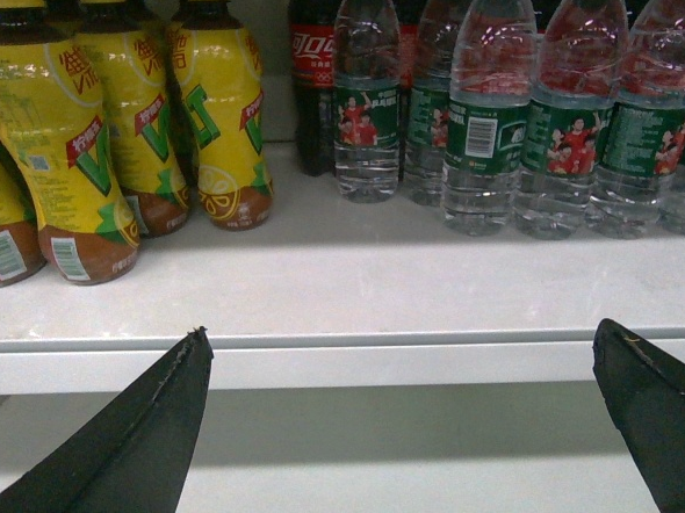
How big is the gap between the gripper tips and the yellow label seen at (41, 89)? Tell me briefly.
=> Right now, the yellow label seen at (41, 89) is 28.8 cm from the gripper tips.
